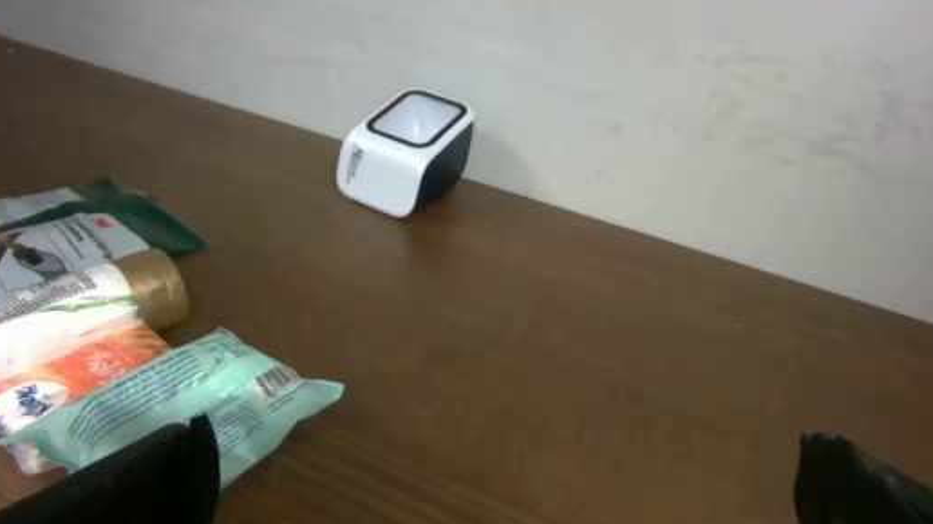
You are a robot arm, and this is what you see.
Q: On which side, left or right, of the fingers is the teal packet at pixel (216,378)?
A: Confirmed: left.
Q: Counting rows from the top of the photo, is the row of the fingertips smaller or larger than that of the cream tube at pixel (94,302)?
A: The row number is larger for the fingertips.
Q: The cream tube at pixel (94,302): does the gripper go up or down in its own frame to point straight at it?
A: You'd move down.
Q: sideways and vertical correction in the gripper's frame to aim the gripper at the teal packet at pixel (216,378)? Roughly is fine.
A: Shift 0.14 m left and 0.11 m down.
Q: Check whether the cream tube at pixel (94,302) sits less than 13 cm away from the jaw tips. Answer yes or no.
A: No
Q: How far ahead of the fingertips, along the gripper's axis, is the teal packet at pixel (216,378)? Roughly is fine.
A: The teal packet at pixel (216,378): 0.16 m.
